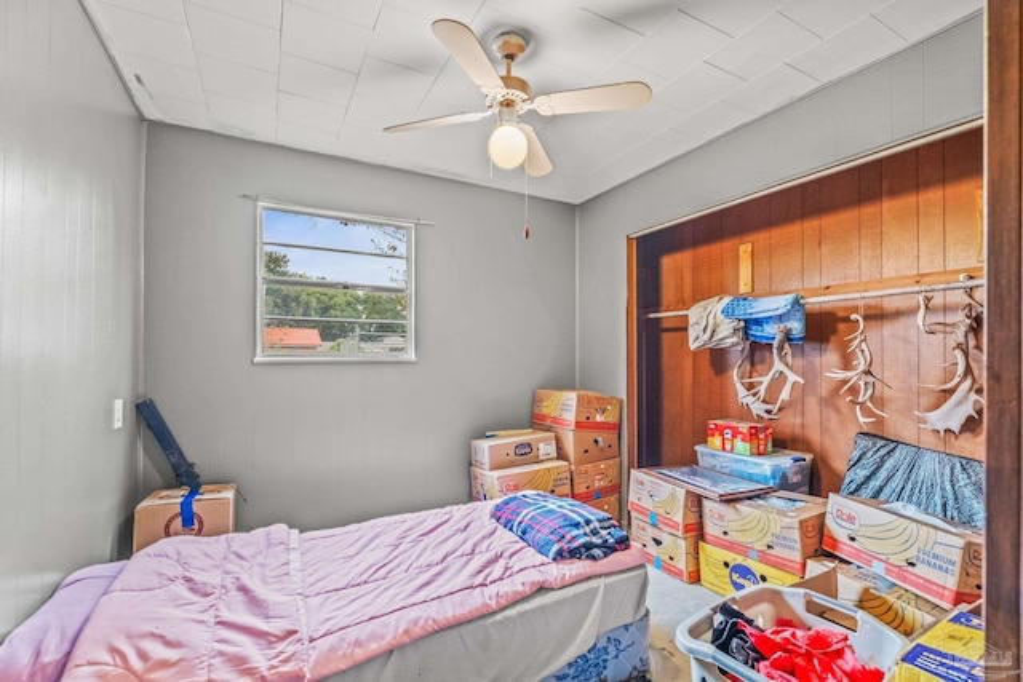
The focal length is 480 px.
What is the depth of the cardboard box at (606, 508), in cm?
374.4
